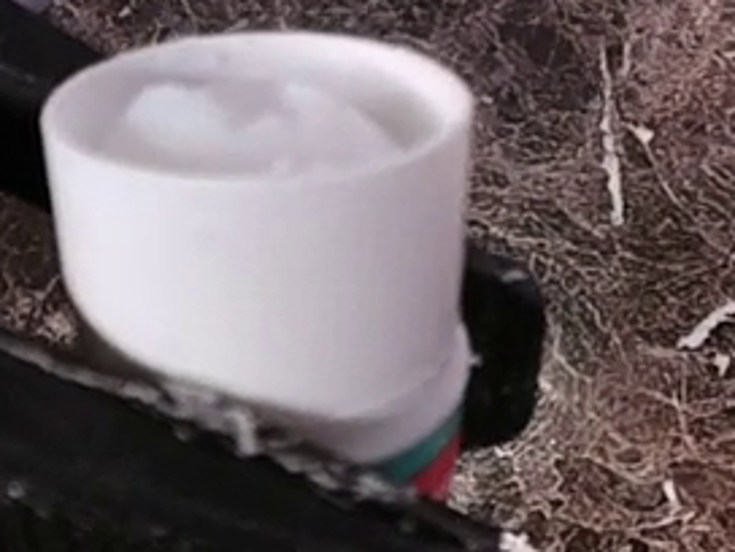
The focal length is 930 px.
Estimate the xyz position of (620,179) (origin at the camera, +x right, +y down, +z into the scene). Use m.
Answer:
(0.098, -0.037, 0.349)

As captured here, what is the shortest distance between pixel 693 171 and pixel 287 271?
32.7 cm

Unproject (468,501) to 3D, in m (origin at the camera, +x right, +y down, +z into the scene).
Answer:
(0.036, 0.078, 0.315)

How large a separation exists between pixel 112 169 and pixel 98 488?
0.048 ft

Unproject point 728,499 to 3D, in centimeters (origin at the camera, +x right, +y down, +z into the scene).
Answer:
(12.0, 7.2, 28.5)

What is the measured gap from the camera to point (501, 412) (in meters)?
0.07

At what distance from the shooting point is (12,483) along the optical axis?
0.122 feet

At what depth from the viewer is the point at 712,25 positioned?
1.200ft

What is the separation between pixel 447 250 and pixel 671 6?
14.58 inches

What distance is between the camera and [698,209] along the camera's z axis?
333 mm

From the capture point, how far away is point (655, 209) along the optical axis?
339 mm

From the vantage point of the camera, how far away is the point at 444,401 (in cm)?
5.2

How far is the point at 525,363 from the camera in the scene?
0.07 meters

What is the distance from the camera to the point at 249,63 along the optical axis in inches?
2.05

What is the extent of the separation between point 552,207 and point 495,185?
0.03 meters

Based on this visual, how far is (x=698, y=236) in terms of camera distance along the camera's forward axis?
1.077 feet

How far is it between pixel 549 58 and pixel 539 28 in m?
0.02

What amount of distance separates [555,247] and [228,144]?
0.31 metres
